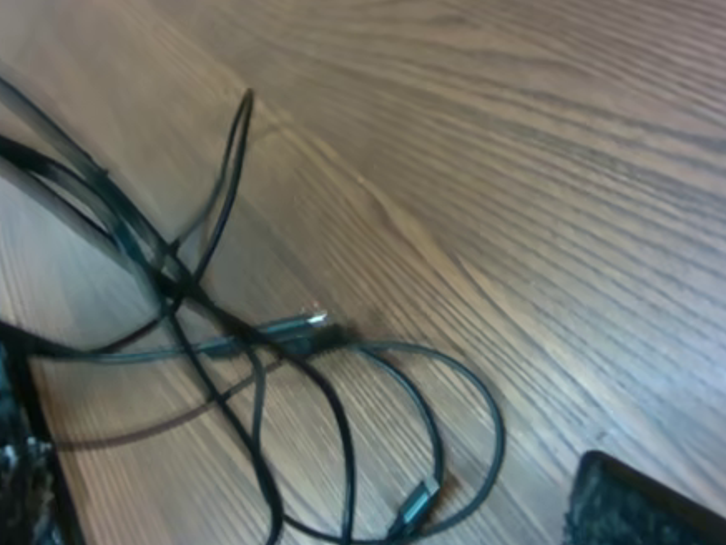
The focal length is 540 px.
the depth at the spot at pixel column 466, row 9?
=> I'd estimate 36 centimeters.
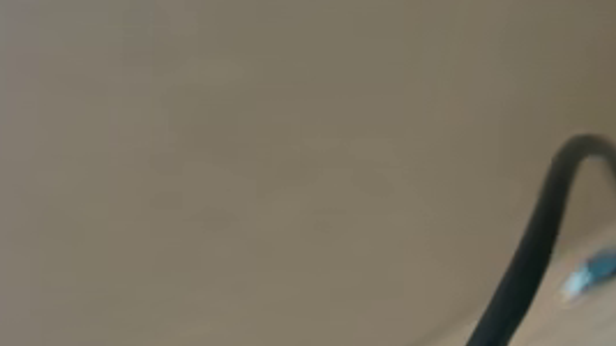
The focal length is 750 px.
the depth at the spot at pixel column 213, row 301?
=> I'd estimate 45 centimeters.
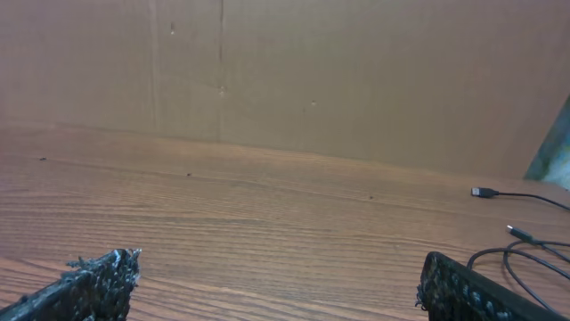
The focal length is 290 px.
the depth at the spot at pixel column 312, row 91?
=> I'd estimate 59 centimeters.
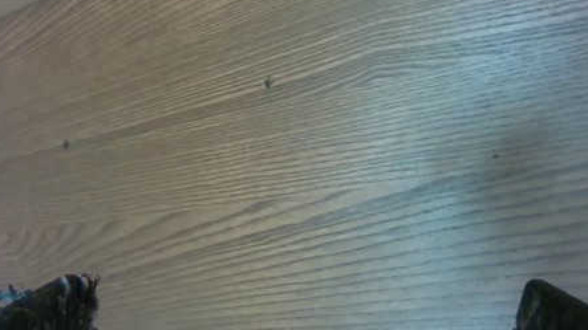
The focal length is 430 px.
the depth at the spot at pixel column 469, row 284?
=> I'd estimate 31 centimeters.
